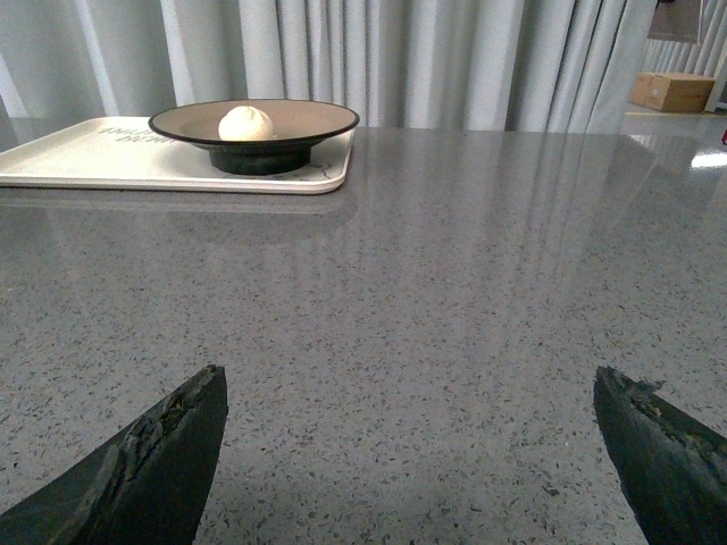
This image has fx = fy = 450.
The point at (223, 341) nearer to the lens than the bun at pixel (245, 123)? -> Yes
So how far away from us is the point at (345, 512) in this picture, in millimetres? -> Around 161mm
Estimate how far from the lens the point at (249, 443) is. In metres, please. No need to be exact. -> Around 0.19m
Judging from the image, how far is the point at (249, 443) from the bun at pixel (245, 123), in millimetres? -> Around 367mm
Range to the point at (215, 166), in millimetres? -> Around 498mm
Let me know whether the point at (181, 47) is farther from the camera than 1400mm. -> No
